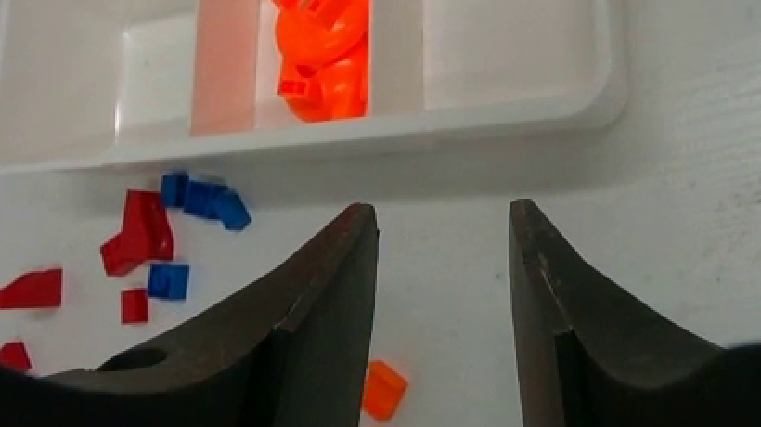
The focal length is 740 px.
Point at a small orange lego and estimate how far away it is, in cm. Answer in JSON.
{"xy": [383, 381], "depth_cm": 27.6}
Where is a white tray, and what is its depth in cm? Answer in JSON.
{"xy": [136, 56], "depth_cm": 37.4}
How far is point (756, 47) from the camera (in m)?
0.242
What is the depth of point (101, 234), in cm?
36.6
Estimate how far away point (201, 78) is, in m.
0.299
